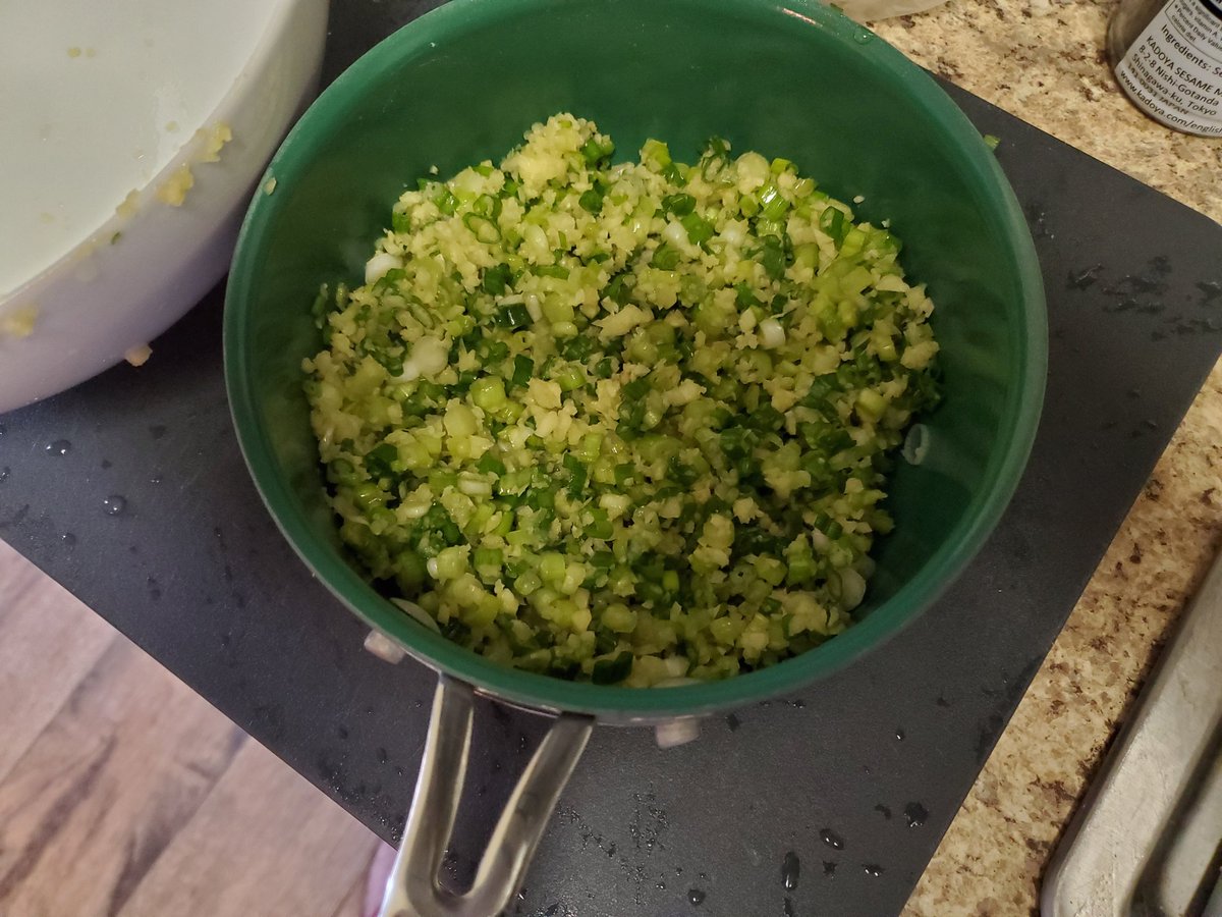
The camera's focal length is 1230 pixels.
1. Not the length, the width: how wide is the pile of chopped vegetable?
~0.150m
